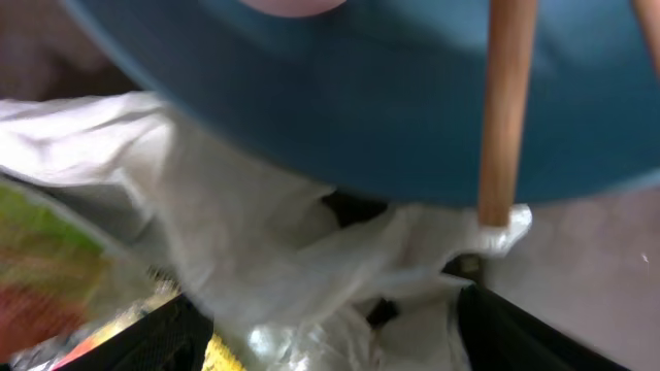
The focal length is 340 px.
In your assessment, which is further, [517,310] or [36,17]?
[36,17]

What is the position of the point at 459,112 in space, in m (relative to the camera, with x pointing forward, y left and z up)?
(0.089, -0.034, 0.019)

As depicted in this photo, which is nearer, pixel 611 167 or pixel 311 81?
pixel 611 167

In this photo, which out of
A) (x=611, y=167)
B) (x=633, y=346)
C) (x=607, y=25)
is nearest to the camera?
(x=611, y=167)

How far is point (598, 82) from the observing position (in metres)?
0.084

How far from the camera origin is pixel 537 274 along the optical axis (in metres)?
0.113

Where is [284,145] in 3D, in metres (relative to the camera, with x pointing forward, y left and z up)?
(0.069, 0.010, 0.008)

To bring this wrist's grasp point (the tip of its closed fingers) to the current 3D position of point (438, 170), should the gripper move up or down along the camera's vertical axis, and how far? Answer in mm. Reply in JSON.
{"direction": "up", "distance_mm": 37}

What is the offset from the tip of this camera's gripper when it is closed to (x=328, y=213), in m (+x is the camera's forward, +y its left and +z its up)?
(0.015, 0.000, 0.025)

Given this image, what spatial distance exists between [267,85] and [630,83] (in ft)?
0.287

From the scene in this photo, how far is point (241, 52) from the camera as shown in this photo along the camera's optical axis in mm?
91

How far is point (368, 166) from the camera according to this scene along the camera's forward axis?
0.070m

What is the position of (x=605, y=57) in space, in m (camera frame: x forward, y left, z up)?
(0.088, -0.073, 0.034)

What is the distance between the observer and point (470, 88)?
0.311 feet

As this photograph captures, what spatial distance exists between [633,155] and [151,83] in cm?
9.2

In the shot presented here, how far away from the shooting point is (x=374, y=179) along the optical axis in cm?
6.6

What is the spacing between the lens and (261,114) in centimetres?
7.6

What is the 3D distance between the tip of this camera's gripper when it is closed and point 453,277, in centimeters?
4.5

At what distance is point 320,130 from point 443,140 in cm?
3.0

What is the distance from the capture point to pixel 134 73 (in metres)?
0.064

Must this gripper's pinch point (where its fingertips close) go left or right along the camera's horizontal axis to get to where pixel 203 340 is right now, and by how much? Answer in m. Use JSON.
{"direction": "left", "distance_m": 0.035}

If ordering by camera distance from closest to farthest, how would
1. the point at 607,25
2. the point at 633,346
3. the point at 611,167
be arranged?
the point at 611,167 → the point at 607,25 → the point at 633,346

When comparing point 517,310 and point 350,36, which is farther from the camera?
point 350,36

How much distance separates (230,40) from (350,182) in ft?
0.187

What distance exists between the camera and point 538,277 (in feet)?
0.370

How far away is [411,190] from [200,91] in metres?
0.048

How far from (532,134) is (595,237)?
0.198 ft
